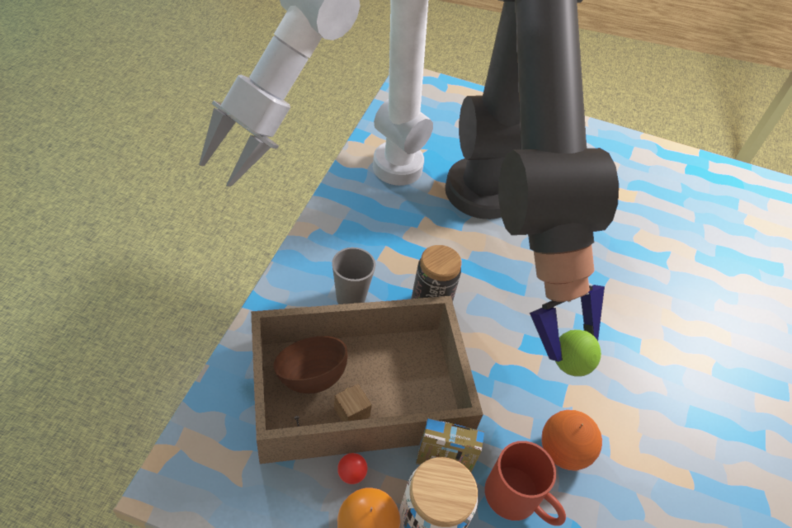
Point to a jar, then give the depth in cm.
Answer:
[437, 273], 98.9 cm

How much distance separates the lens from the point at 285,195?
2336mm

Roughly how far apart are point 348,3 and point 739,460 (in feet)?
2.797

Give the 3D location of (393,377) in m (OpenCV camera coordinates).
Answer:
(-0.004, 0.171, 1.007)

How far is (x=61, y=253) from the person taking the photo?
81.76 inches

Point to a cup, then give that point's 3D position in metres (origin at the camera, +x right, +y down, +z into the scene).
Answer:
(352,269), at (-0.070, 0.009, 1.076)

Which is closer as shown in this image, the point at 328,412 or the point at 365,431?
the point at 365,431

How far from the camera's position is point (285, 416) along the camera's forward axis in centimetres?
94.9

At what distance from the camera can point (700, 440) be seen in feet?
3.265

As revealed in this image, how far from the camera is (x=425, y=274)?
3.299 ft

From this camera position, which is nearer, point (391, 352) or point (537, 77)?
point (537, 77)

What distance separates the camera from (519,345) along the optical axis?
1.071 meters

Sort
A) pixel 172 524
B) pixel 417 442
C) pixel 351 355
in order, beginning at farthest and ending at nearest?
pixel 351 355, pixel 417 442, pixel 172 524

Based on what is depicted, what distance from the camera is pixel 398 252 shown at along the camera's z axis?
1168mm

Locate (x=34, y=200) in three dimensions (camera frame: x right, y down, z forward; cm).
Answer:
(-118.9, -20.7, 220.1)

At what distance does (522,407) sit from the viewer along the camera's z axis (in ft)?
3.283

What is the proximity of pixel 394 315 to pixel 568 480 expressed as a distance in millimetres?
341

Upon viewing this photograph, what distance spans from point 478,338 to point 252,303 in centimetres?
36.7

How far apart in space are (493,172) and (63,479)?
1.289 metres
